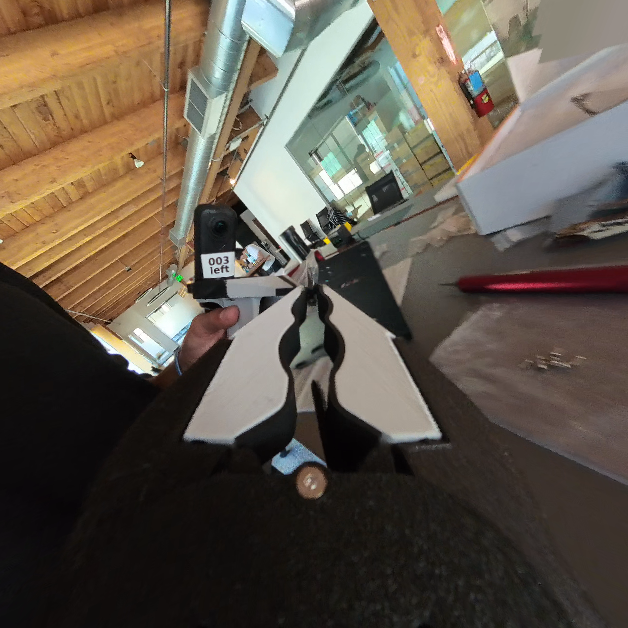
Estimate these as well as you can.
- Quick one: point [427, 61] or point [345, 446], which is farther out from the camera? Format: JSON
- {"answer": "point [427, 61]"}
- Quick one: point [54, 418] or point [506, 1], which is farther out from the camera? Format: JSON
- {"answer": "point [506, 1]"}
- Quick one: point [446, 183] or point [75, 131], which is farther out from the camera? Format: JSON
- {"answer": "point [75, 131]"}
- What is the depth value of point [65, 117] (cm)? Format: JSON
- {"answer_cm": 269}
